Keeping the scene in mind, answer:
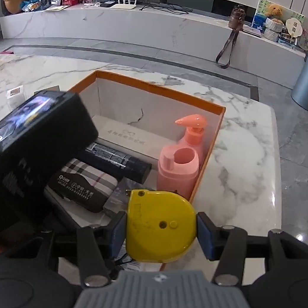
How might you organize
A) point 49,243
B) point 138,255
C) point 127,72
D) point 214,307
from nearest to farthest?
point 214,307, point 49,243, point 138,255, point 127,72

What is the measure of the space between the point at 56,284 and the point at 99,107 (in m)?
0.38

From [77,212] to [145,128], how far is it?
0.19 meters

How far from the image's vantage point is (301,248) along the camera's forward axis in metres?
0.07

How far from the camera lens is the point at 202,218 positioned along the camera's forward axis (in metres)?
0.11

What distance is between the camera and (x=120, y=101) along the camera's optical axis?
14.71 inches

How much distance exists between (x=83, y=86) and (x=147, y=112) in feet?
0.40

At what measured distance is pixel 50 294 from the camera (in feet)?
0.15

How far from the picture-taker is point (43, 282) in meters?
0.05

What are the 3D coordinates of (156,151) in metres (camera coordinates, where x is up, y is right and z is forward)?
(0.005, 0.004, 0.356)

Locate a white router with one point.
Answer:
(123, 6)

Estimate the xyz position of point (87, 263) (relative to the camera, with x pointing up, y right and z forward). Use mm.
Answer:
(-36, -22, 63)

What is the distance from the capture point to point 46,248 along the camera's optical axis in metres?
0.07

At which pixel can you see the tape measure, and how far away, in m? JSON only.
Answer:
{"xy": [161, 227], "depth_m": 0.114}

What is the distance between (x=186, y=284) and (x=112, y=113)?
0.37m

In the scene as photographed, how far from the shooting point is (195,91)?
1.634ft

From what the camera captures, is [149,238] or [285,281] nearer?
[285,281]

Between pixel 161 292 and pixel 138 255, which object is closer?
pixel 161 292

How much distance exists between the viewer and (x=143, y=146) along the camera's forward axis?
1.188 ft
